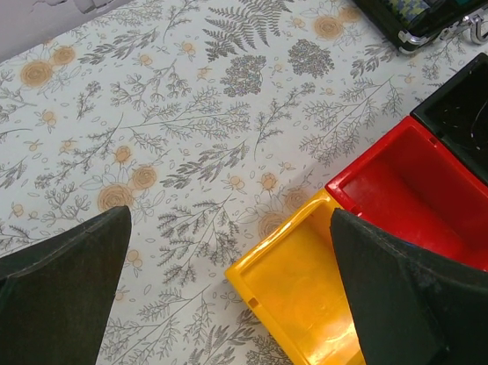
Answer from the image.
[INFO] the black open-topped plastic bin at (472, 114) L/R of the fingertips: right
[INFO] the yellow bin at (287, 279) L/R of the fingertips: right
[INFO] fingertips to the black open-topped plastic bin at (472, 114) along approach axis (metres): 0.220
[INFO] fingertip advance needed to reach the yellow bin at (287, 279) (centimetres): 6.6
